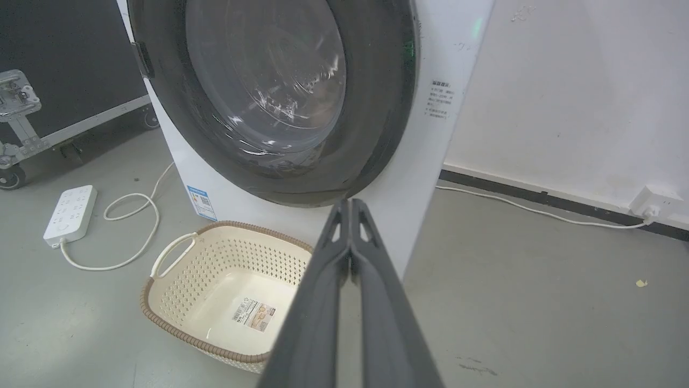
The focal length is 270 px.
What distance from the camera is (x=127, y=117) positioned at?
1248 mm

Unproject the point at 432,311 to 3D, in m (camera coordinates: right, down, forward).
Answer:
(0.211, 0.281, 0.615)

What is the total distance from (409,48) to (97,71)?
47.96 inches

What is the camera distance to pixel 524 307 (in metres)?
0.626

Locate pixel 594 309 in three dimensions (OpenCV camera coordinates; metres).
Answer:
(0.628, 0.292, 0.622)

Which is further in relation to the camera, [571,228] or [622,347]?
[571,228]

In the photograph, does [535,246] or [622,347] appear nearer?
[622,347]

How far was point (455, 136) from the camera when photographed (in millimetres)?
902

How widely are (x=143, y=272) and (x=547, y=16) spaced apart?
1217 millimetres

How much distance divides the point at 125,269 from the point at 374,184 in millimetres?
683

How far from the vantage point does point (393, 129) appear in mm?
335

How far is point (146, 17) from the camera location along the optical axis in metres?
0.408

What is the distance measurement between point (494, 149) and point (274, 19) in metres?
0.792

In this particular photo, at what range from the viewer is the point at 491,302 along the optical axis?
2.089 feet

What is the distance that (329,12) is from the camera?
34.8cm

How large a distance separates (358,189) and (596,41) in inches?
29.75

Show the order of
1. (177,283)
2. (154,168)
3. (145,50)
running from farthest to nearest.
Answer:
(154,168) > (177,283) > (145,50)

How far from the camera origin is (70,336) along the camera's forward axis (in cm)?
52.6

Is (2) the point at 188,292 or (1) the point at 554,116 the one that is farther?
(1) the point at 554,116

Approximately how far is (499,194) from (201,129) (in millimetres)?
963

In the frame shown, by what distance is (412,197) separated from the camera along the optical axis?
0.446 m

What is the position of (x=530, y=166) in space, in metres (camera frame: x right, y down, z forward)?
(0.627, -0.086, 0.863)

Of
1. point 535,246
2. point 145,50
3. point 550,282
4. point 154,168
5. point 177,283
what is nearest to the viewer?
point 145,50
